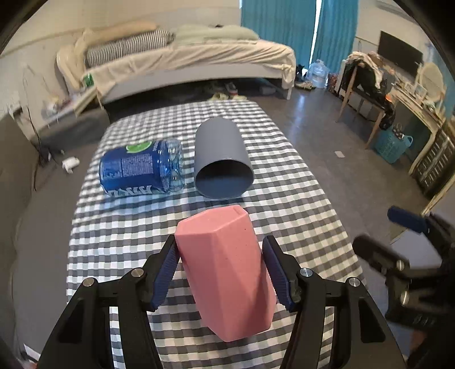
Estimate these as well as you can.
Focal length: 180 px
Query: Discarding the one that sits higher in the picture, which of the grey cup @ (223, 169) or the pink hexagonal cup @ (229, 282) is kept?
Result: the pink hexagonal cup
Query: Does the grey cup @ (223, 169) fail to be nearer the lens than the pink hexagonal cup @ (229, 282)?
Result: yes
